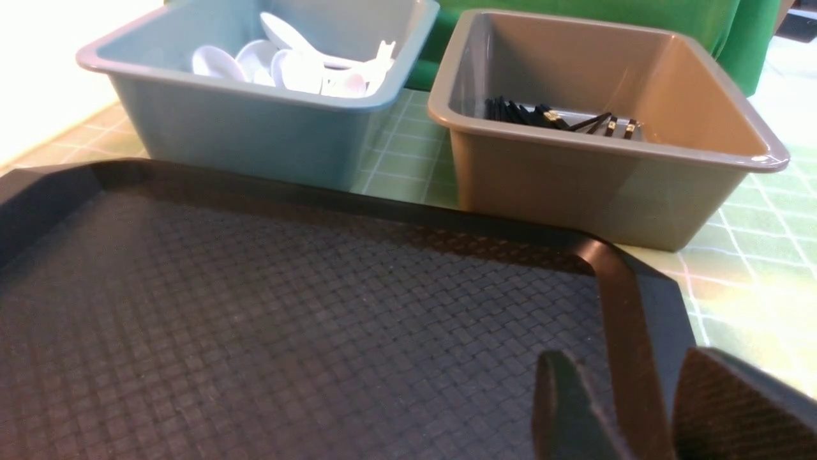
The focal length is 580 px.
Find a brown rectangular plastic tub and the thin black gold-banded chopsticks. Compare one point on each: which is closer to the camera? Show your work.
Brown rectangular plastic tub: pixel (574, 185), depth ~ 35.0 cm
Thin black gold-banded chopsticks: pixel (529, 114), depth ~ 53.5 cm
Comparison: 35.0 < 53.5
Answer: brown rectangular plastic tub
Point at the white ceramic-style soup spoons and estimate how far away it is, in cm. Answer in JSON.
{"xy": [300, 64], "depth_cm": 52.5}
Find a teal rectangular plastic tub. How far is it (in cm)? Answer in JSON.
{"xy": [255, 127], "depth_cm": 37.8}
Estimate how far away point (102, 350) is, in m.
0.295
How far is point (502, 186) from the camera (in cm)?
36.2
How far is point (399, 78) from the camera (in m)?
0.417
